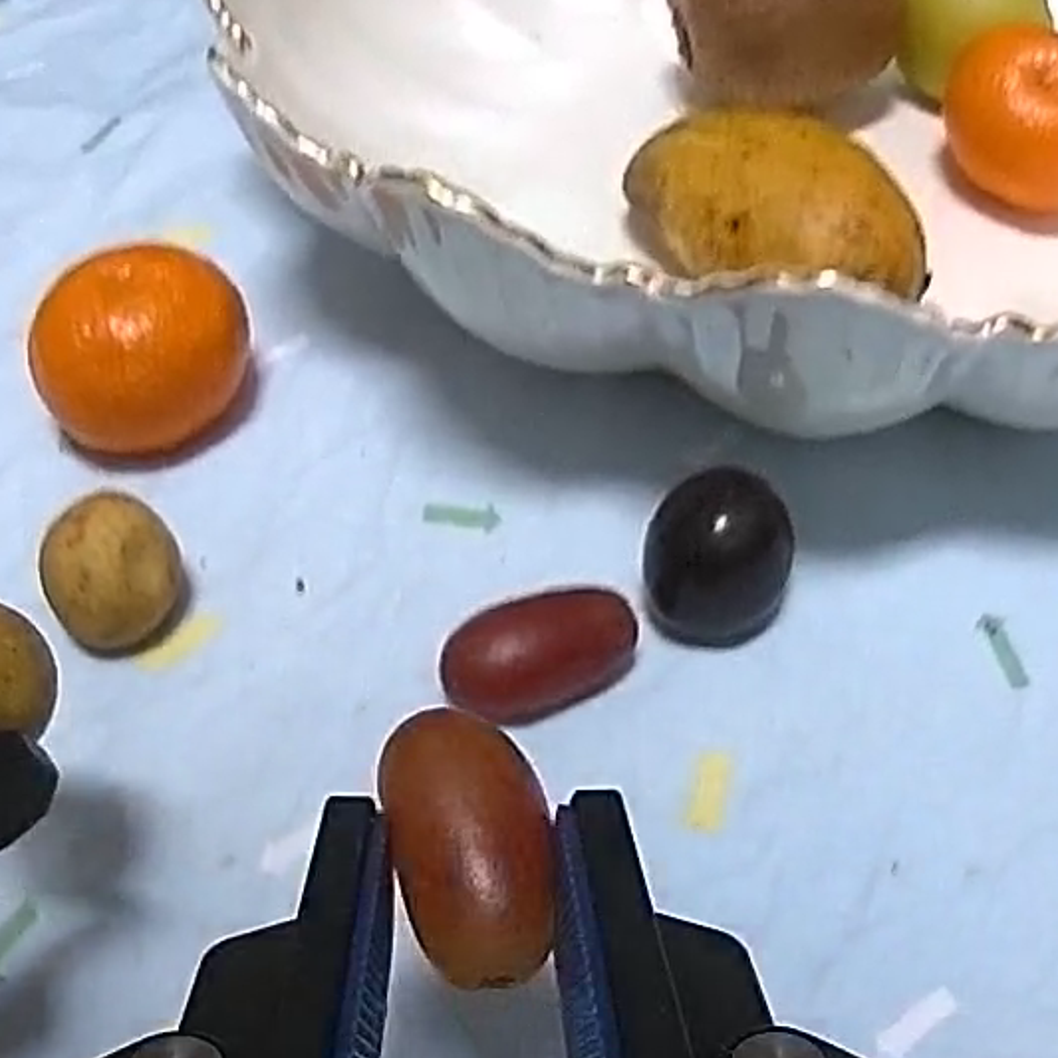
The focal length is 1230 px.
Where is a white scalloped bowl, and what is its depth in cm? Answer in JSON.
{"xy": [443, 52], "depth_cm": 32.4}
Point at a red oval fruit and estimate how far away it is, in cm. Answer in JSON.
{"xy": [542, 652], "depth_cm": 19.5}
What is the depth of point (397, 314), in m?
0.273
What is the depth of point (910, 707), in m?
0.196
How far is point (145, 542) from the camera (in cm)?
21.0
